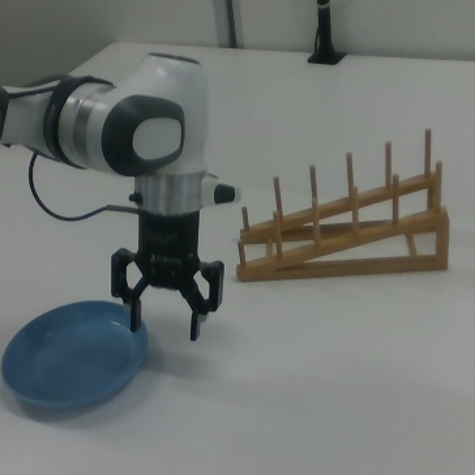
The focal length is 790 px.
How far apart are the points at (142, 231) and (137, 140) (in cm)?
15.6
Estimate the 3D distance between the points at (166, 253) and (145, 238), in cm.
3.2
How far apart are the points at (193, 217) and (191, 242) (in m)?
0.030
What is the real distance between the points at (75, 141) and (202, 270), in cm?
23.5
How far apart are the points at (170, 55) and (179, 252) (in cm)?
23.1
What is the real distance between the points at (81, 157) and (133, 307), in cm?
23.6
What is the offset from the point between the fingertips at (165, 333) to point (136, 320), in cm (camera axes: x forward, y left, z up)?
-0.1, 3.7, 1.7
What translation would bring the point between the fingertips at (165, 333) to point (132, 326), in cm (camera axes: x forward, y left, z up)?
-0.2, 4.2, 0.9
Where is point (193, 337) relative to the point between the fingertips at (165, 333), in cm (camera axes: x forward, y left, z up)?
-2.2, -3.7, -0.2
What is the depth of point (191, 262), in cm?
96.7
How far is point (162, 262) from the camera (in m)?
0.977
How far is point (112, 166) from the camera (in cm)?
83.7
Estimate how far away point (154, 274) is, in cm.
97.5
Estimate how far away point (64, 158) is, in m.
0.890
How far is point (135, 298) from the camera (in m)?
0.999
